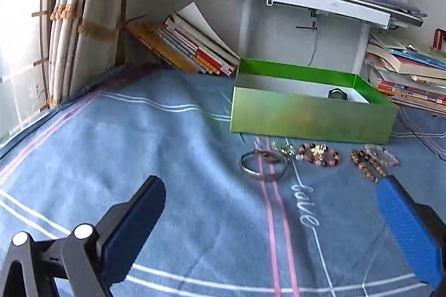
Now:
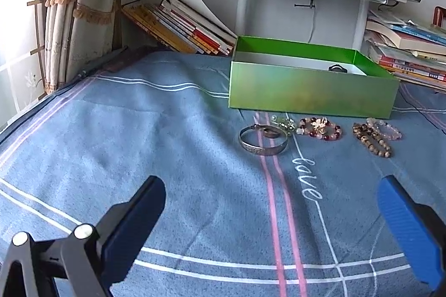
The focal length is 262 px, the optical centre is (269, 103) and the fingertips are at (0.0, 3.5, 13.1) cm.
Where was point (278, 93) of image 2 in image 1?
[279, 118]
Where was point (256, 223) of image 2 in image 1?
[255, 248]
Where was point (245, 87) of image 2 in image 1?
[247, 111]
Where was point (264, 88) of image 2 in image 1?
[265, 113]
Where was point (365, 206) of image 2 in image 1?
[360, 233]
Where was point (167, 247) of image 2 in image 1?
[170, 269]
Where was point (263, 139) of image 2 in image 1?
[263, 165]
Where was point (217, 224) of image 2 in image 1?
[219, 249]
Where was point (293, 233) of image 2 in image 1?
[290, 258]
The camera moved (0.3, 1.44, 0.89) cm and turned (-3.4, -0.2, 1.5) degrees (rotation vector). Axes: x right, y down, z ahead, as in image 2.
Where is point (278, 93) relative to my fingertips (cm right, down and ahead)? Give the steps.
In image 1: (279, 118)
Lens distortion: small
Without the rotation = (279, 118) rotated by (3.4, 0.2, -1.5) degrees = (280, 102)
Disparity in y = 102 − 93 = 9 px, too small to triangulate
Depth ≈ 38.5 cm
Right of the camera = (x − centre x) × depth / focal length = (278 − 269) × 38.5 / 262 = 1.3 cm
Down from the camera = (y − centre y) × depth / focal length = (93 − 103) × 38.5 / 262 = -1.5 cm
From the fingertips = (right, down, depth) − fingertips = (1.3, -1.5, 38.5) − (0.0, 3.5, 13.1) = (1.3, -5.0, 25.4) cm
Between the fingers? no
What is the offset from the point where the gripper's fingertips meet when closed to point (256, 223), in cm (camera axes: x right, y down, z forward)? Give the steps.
In image 1: (255, 248)
Lens distortion: too large to triangulate
Depth ≈ 20.1 cm
Right of the camera ≈ -1.1 cm
Down from the camera ≈ 10.1 cm
From the fingertips = (right, down, depth) − fingertips = (-1.1, 10.1, 20.1) − (0.0, 3.5, 13.1) = (-1.1, 6.6, 7.0) cm
Between the fingers? no
